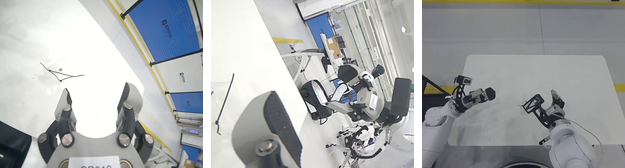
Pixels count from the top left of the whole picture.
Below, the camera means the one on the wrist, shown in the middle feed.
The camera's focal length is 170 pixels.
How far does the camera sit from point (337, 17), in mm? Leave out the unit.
6346

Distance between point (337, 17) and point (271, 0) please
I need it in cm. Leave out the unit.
306.8

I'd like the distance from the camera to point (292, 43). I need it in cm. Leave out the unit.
406.8

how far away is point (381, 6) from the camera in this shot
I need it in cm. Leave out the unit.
561.1

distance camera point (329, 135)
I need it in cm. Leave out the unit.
364.9

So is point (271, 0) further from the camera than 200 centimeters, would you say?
Yep

